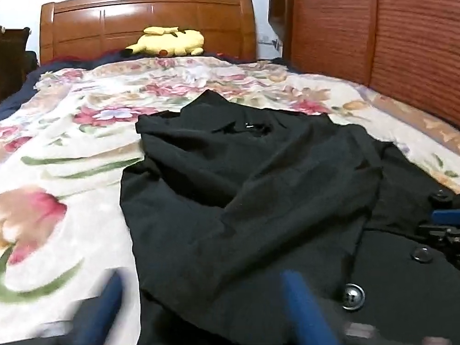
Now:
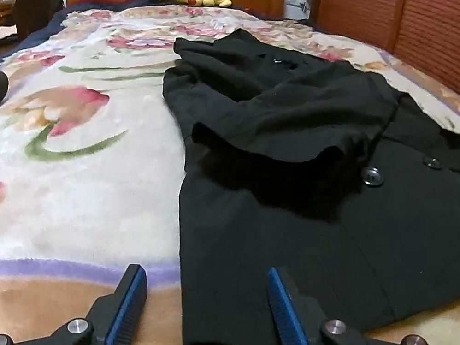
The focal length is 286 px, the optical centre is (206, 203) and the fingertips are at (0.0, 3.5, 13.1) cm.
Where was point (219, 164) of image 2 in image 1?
[174, 321]
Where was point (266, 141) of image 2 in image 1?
[226, 302]
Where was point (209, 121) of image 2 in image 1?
[158, 287]
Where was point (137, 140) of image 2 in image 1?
[93, 275]
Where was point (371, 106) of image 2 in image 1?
[351, 196]
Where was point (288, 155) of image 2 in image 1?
[250, 333]
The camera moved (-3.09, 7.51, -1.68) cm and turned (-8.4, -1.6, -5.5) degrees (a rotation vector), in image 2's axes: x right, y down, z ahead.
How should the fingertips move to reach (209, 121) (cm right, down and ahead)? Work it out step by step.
Match in image 1: (158, 287)
Lens distortion: small
Without the rotation = (158, 287) rotated by (8.4, 1.6, 5.5) degrees = (162, 238)
Disparity in y = 238 - 121 = 117 px
Pixels from centre = 238 - 203 = 35 px
Depth = (focal length · move down - pixels from centre · move ahead) / disparity = (286 · 7.51 - 35 · (-1.68)) / 117 = (2147.86 - (-58.8)) / 117 = 2206.66 / 117 = 18.9 cm
Right of the camera ≈ 0.3 cm
Down from the camera ≈ -5.6 cm
From the fingertips = (right, down, depth) - fingertips = (0.3, -5.6, 18.9) - (0.0, 3.5, 13.1) = (0.3, -9.1, 5.8) cm
Between the fingers? no
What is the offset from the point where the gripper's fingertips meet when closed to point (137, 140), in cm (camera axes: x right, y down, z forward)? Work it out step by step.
Match in image 1: (93, 275)
Lens distortion: too large to triangulate
Depth by eye ≈ 24.7 cm
Right of the camera ≈ -6.1 cm
Down from the camera ≈ -5.6 cm
From the fingertips = (right, down, depth) - fingertips = (-6.1, -5.6, 24.7) - (0.0, 3.5, 13.1) = (-6.1, -9.1, 11.6) cm
Between the fingers? no
